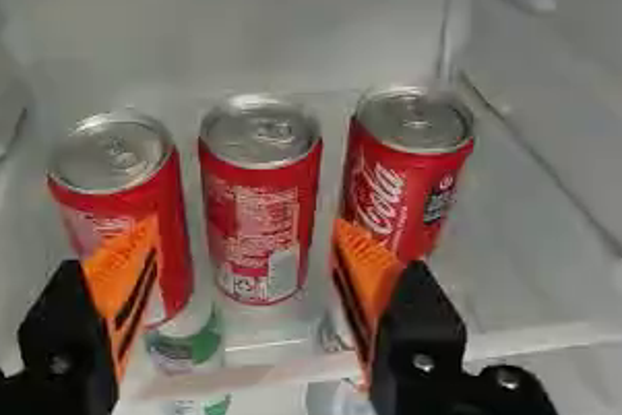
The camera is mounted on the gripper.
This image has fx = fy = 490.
The camera's distance to the mid can at pixel (259, 203) comes out to 0.22 meters.
Side to side, the width of the mid can at pixel (259, 203) is about 0.05 meters.
